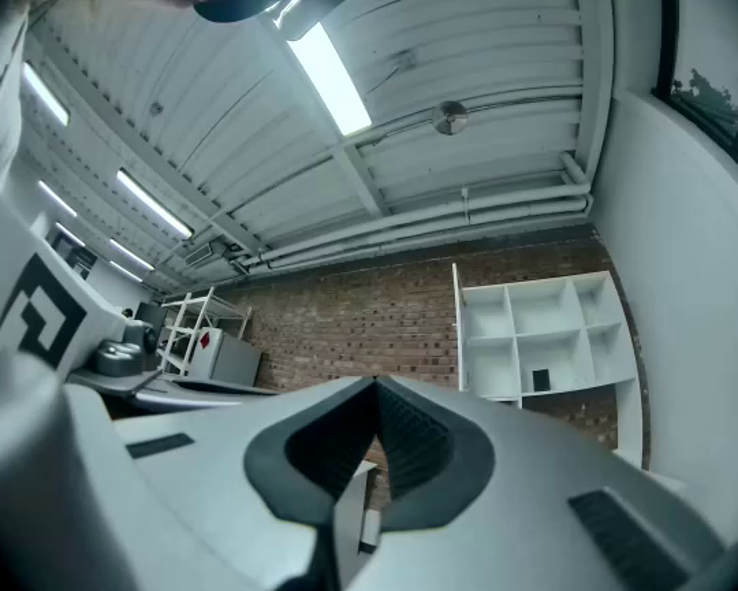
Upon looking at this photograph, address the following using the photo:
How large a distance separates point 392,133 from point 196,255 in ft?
11.386

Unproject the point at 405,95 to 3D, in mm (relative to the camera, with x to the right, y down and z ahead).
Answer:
(225, -1328, 1002)

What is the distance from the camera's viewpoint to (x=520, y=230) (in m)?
1.499

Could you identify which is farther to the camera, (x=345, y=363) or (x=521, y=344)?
(x=345, y=363)

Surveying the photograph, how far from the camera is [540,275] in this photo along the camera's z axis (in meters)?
1.293

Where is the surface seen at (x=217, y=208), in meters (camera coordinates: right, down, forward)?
(-1.957, -1.070, 2.200)

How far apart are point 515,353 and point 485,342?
0.630 feet

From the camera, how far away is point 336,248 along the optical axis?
6.695 feet

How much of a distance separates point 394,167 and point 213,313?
3276 millimetres

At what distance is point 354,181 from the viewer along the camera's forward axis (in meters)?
1.504

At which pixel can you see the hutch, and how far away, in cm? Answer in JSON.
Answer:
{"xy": [539, 337], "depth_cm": 97.1}

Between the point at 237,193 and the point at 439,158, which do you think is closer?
the point at 439,158

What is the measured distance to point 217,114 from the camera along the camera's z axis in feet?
3.748

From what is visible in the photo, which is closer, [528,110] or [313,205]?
[528,110]

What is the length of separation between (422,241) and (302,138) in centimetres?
136.4

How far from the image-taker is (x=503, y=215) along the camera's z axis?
133.5 cm

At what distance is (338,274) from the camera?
7.453 ft

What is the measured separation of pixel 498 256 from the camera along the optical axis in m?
1.525
